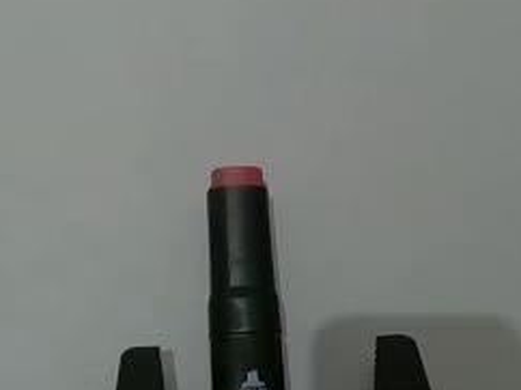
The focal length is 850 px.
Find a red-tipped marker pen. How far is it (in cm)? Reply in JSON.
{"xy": [240, 263], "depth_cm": 18.5}
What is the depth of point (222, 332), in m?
0.181
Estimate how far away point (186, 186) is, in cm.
21.8
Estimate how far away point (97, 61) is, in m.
0.230
